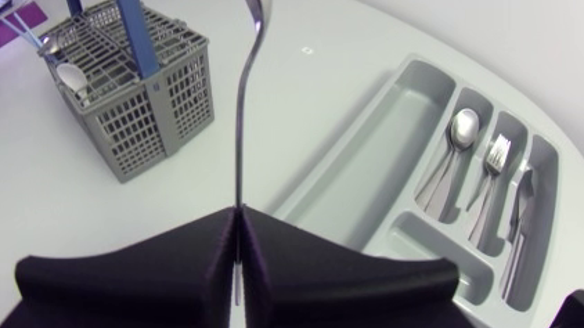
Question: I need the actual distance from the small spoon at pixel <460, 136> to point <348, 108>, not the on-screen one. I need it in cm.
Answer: 16.3

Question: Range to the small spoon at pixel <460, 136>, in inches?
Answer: 15.1

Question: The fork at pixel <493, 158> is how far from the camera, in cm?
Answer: 37.0

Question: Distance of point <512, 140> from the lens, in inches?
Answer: 14.7

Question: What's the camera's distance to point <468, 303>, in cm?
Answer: 23.0

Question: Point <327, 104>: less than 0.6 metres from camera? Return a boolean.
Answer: True

